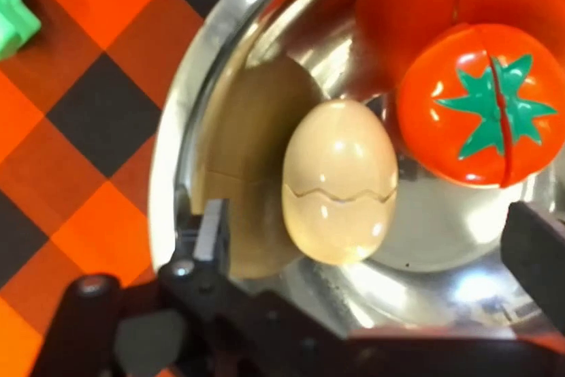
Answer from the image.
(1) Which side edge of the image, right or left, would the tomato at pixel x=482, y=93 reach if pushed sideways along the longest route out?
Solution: left
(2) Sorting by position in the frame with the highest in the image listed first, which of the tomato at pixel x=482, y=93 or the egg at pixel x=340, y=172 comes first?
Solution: the tomato
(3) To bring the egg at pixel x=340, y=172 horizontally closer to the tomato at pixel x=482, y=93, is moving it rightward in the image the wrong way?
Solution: no
